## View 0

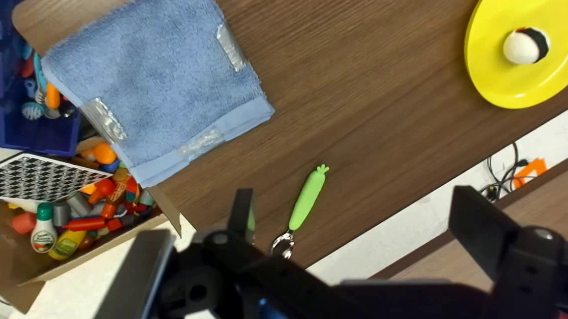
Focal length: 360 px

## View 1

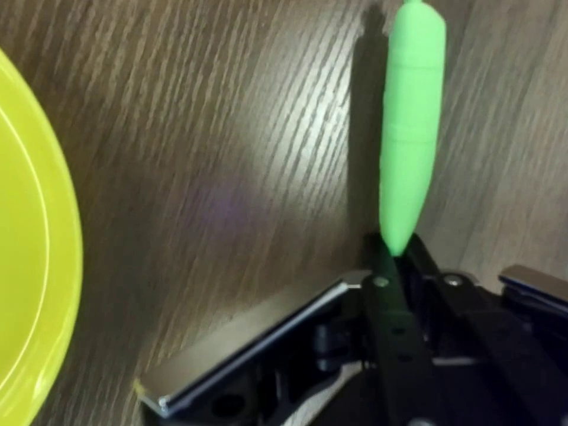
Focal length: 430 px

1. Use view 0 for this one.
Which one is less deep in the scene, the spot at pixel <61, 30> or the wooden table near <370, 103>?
The spot at pixel <61, 30> is closest.
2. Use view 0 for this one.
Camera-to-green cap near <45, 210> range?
Approximately 98.7 centimetres.
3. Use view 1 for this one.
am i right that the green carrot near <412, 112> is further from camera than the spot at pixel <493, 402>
yes
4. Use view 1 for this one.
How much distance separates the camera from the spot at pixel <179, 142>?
Depth: 15.5 centimetres.
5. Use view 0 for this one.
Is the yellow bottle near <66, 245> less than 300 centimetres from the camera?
yes
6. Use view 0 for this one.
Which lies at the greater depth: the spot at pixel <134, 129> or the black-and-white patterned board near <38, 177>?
That's the black-and-white patterned board near <38, 177>.
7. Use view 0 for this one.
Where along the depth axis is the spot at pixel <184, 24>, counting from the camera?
I'd say 34.2 centimetres.
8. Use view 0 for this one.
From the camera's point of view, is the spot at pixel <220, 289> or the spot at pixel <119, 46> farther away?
The spot at pixel <119, 46> is the farther one.
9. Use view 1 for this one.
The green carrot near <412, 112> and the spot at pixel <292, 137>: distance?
~4.5 centimetres
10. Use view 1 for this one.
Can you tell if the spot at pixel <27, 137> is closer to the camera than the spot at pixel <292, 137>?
yes
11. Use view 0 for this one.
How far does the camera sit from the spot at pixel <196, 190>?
Its depth is about 44.0 centimetres.
